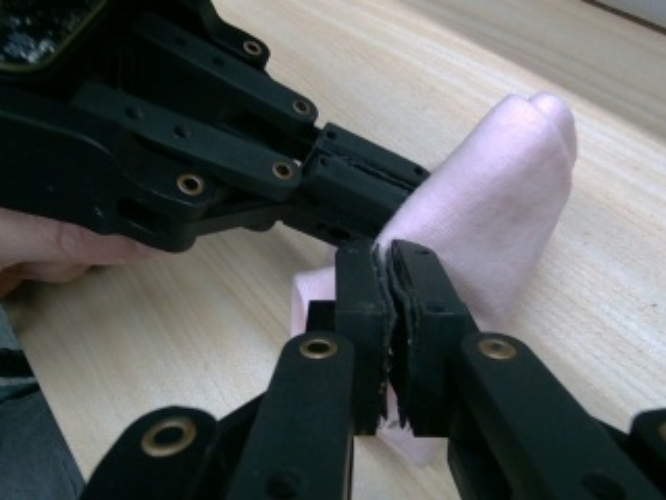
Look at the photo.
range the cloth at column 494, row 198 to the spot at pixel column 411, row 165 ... 3.1 centimetres
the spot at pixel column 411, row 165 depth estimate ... 11.6 centimetres
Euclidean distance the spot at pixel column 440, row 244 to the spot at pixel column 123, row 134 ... 6.6 centimetres
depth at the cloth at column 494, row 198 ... 8.9 centimetres
